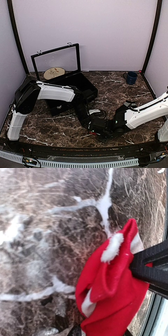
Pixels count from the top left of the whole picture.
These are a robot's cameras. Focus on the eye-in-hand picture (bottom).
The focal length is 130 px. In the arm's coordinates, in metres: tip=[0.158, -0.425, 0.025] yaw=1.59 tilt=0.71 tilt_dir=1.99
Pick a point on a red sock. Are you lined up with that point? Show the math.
Red sock: at (110, 295)
Where the gripper would land if it went straight down: (98, 331)
Gap right in the picture ≈ -0.002 m
Gap up in the picture ≈ 0.037 m
Picture right, in the arm's axes = (cos(yaw), sin(yaw)) = (cos(1.59), sin(1.59)) = (-0.019, 1.000)
Picture up, in the arm's axes = (-sin(yaw), cos(yaw)) = (-1.000, -0.019)
Move = gap right * picture right + gap up * picture up = -0.002 * (-0.019, 1.000) + 0.037 * (-1.000, -0.019) = (-0.037, -0.003) m
New position = tip + move = (0.158, -0.425) + (-0.037, -0.003) = (0.121, -0.428) m
Distance to move = sqrt((-0.037)^2 + (-0.003)^2) = 0.037 m
Lined up (within 0.02 m)? 0.037 >= 0.02, so no
